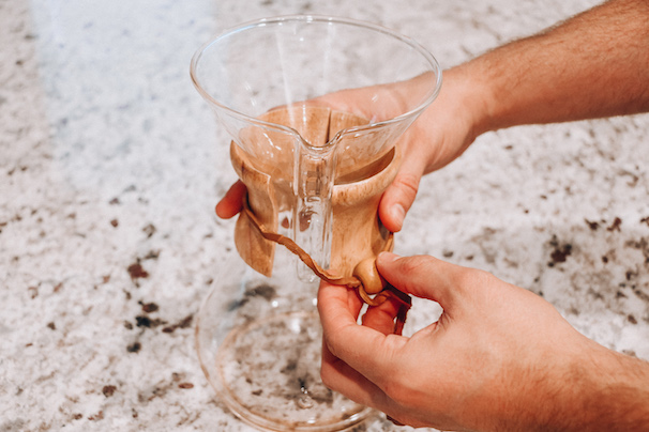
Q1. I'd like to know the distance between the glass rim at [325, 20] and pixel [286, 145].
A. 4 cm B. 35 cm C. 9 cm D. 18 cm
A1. C. 9 cm

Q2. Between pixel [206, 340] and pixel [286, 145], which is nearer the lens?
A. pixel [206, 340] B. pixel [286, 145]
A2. B. pixel [286, 145]

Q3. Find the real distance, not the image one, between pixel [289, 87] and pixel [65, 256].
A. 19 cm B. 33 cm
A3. A. 19 cm

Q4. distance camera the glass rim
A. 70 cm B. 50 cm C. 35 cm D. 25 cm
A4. B. 50 cm

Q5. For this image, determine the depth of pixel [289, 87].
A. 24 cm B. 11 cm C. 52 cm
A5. C. 52 cm

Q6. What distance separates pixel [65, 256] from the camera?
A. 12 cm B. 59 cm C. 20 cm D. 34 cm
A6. B. 59 cm

